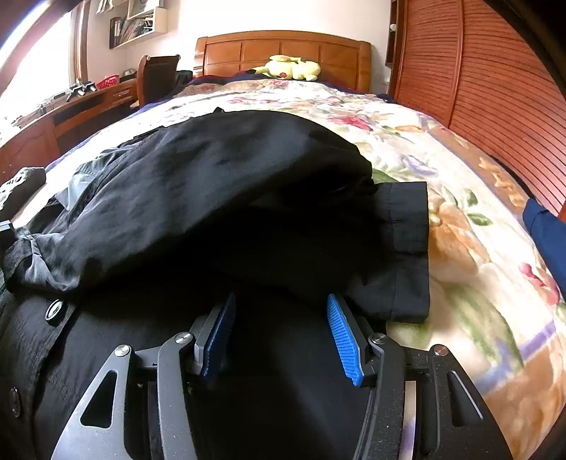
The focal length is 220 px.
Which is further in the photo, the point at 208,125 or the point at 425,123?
the point at 425,123

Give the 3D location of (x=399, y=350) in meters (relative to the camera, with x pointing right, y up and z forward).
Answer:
(0.043, -0.040, 0.064)

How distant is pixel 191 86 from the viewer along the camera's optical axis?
3.765ft

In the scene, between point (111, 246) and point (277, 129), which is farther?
point (277, 129)

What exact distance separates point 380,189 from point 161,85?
1.524 metres

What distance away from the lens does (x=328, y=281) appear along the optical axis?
12.4 cm

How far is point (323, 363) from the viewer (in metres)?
0.099

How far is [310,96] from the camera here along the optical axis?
0.978m

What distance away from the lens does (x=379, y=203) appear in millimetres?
137

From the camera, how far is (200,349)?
6.8cm

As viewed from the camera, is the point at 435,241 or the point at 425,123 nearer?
the point at 435,241

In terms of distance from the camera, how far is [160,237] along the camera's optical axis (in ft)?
0.332

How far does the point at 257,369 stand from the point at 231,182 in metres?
0.098

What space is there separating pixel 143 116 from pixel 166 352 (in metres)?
0.999

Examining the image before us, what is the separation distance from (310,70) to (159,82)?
997 mm

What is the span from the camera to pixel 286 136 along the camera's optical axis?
12.4 cm

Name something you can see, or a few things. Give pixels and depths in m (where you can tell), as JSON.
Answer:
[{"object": "floral bedspread", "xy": [470, 255]}, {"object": "black coat", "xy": [219, 184], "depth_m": 0.111}]

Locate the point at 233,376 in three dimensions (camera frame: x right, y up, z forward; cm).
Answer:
(-2.4, -6.8, 9.3)
